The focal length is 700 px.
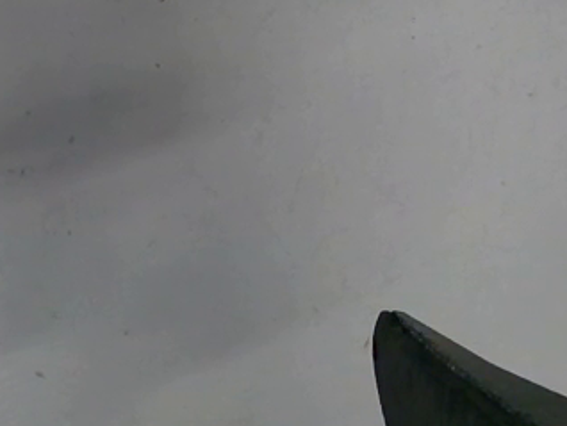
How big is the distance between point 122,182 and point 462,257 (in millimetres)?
175

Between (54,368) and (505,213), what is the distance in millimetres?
223

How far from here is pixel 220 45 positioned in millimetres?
254

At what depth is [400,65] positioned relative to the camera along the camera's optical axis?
29.6cm

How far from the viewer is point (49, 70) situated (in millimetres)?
225

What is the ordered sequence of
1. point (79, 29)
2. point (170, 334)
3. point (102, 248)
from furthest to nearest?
point (170, 334) → point (102, 248) → point (79, 29)

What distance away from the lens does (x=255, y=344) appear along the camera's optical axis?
29.5 centimetres

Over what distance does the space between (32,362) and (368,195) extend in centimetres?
15.4

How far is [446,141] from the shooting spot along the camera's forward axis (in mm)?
320

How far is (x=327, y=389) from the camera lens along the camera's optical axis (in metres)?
0.32

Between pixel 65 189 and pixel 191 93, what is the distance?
57 mm

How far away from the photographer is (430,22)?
0.30 m

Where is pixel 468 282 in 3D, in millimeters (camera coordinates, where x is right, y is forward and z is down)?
(89, 350, 34)

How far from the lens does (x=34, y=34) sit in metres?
0.22

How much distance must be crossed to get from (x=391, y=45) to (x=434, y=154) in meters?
0.06

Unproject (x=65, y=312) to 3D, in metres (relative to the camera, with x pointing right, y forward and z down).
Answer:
(-0.080, 0.248, 0.037)

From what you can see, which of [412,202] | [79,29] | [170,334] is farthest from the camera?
[412,202]

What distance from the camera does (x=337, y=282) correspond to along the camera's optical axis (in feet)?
1.01

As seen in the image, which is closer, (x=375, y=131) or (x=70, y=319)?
(x=70, y=319)

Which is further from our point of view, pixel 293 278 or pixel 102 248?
pixel 293 278

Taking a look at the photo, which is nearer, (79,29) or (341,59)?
(79,29)

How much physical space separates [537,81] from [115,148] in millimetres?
203

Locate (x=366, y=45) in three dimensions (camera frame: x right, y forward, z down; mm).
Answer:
(32, 286, -66)
